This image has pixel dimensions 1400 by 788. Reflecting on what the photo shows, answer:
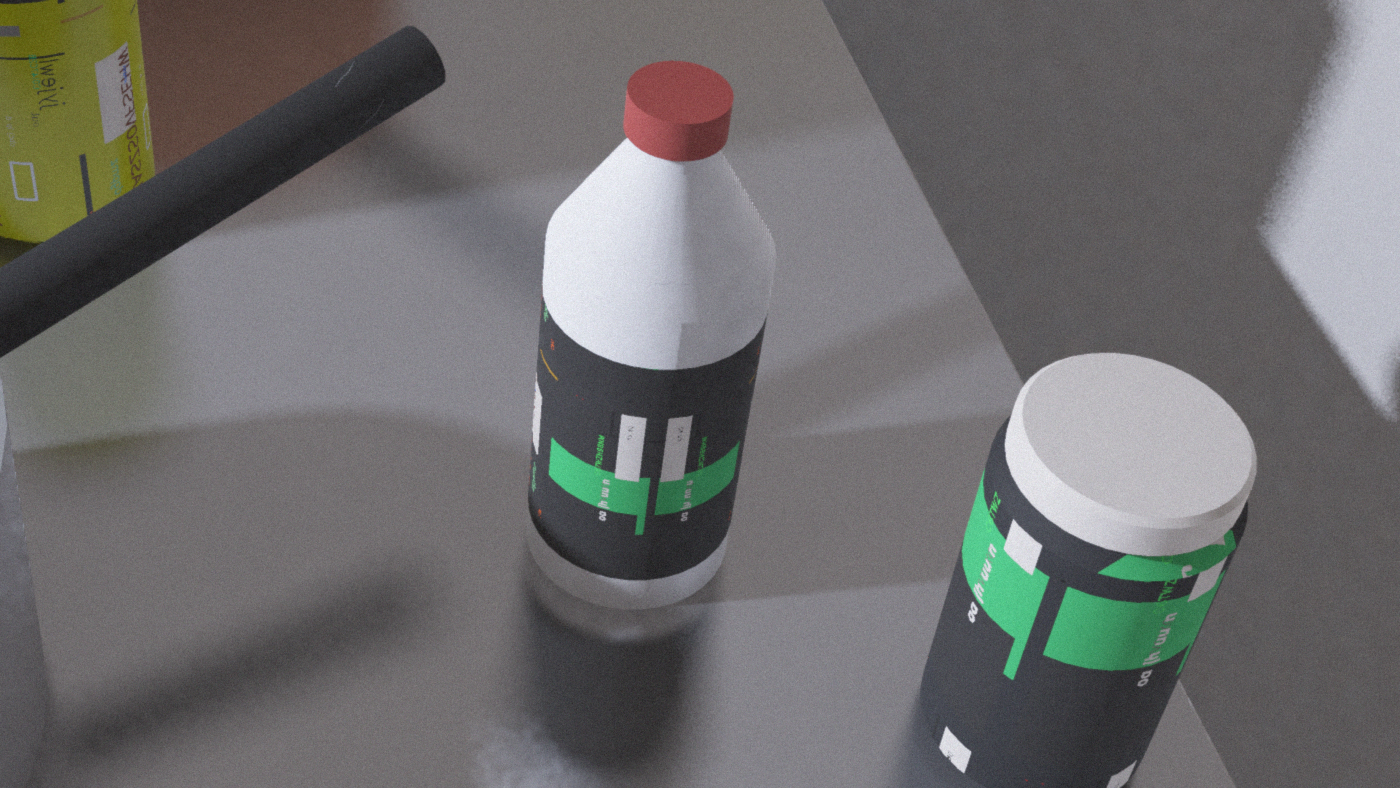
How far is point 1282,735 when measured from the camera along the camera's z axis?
1.080 m

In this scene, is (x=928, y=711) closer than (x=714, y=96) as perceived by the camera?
No

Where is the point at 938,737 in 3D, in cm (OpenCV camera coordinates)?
(7.5, 10.8, 61.6)

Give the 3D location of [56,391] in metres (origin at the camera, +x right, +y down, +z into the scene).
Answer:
(-0.228, -0.001, 0.695)

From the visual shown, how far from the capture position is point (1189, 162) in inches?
43.90

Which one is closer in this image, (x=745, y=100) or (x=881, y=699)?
(x=881, y=699)

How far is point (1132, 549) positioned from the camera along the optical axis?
527 millimetres

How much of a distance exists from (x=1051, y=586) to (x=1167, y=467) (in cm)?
4.6

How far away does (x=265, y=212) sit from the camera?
2.550 feet

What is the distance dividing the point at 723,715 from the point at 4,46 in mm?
339

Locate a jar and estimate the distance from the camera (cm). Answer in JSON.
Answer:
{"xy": [1086, 572], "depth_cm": 53.3}

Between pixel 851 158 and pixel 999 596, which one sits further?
pixel 851 158

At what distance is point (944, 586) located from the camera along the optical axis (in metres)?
0.674

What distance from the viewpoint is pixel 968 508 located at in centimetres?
70.2

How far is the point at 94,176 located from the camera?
73.1 centimetres

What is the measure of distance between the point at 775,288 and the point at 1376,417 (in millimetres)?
360

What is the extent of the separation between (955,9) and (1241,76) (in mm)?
392

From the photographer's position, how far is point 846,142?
0.853 metres
